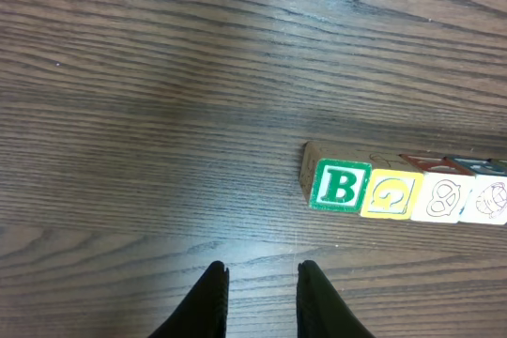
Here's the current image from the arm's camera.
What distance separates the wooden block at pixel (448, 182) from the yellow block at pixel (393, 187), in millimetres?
approx 30 mm
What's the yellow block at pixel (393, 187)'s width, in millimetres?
Something like 29 mm.
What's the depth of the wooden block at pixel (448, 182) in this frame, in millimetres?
Approximately 165 mm.
